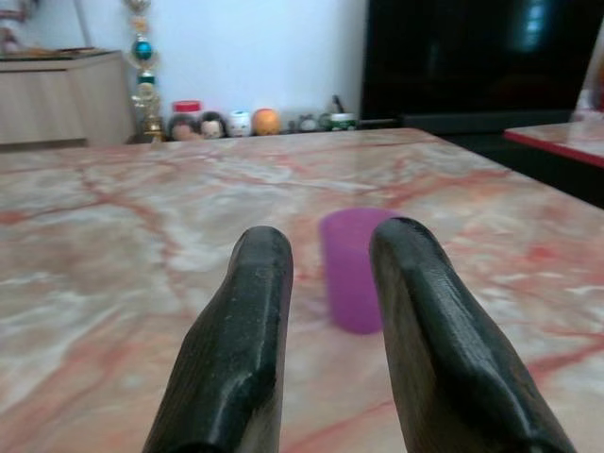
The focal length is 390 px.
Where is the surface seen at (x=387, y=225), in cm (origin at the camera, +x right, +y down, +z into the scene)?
(2.2, 0.0, 10.0)

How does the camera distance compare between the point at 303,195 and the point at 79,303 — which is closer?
the point at 79,303

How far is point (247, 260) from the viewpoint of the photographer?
0.271 feet

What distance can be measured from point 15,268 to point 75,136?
2.023 feet

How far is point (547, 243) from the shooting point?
1.414 ft

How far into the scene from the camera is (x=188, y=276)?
1.240ft

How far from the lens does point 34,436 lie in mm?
231

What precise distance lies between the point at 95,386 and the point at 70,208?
0.358 meters

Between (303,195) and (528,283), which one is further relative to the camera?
(303,195)

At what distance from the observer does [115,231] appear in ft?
1.537

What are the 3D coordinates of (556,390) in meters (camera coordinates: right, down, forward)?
(0.171, 0.112, 0.256)

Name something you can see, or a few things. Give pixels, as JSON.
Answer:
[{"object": "cup", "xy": [354, 269]}]

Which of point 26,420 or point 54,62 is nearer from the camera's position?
point 26,420

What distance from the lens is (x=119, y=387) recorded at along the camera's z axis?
0.262 m

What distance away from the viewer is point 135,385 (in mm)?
264

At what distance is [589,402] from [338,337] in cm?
17.2

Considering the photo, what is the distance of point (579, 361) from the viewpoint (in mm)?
278

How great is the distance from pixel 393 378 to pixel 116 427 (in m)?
0.224
